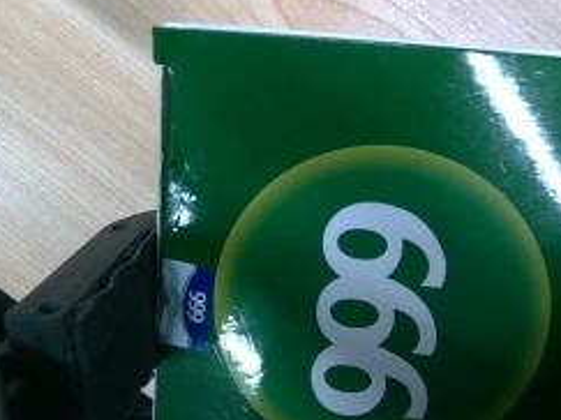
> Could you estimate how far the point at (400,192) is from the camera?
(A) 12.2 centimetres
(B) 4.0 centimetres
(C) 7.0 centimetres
C
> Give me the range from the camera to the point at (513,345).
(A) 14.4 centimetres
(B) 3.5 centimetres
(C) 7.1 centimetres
C
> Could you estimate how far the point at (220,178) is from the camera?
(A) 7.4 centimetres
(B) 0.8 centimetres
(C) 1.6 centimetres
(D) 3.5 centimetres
A
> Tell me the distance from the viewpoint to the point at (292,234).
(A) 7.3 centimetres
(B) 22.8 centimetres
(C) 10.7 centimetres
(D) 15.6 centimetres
A
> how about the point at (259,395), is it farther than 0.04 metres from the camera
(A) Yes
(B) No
A
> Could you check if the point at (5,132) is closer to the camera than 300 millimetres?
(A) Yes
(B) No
A
